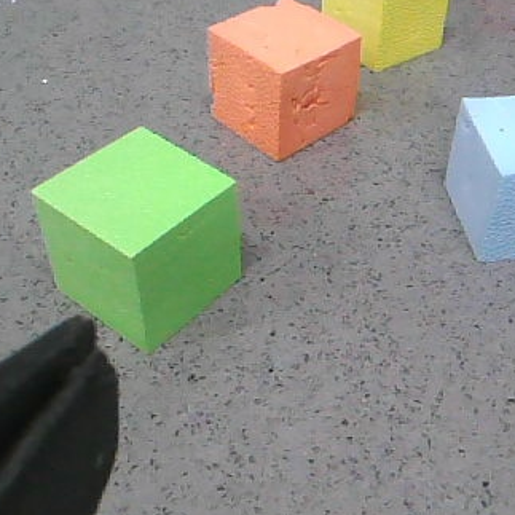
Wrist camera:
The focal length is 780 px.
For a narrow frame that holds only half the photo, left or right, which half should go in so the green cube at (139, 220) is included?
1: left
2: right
1: left
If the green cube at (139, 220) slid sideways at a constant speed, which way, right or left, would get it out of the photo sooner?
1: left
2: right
1: left
